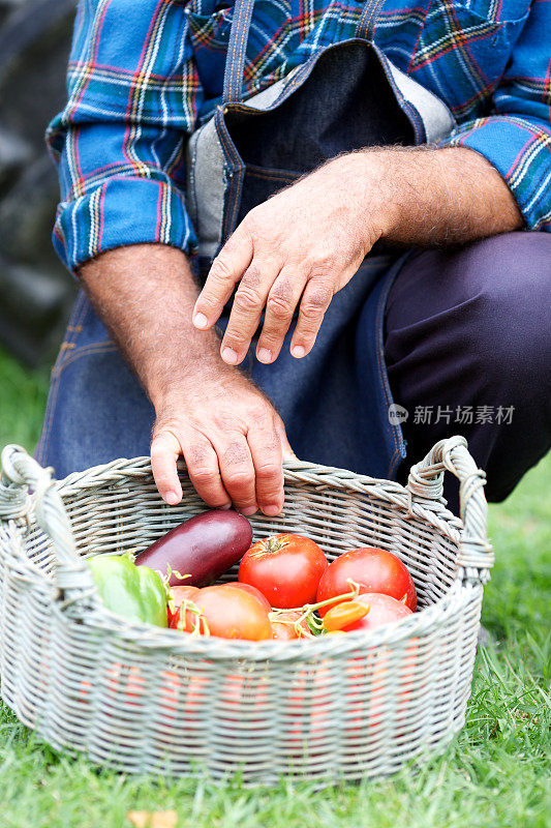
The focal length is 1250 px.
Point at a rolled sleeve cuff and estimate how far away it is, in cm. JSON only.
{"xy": [122, 219], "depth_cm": 128.6}
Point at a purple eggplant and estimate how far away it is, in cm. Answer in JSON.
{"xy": [200, 548], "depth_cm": 115.5}
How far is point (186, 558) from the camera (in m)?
1.15
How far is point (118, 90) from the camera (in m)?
1.32
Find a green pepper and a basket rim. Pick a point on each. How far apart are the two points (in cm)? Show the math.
Green pepper: pixel (130, 589), depth ≈ 102.7 cm
Basket rim: pixel (276, 646), depth ≈ 93.2 cm
Gap in the image plane ≈ 12.4 cm
Depth gap = 102.7 - 93.2 = 9.5 cm
Distance = sqrt(gap in the image plane^2 + depth gap^2) = sqrt(12.4^2 + 9.5^2) = 15.6 cm
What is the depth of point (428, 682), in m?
0.99
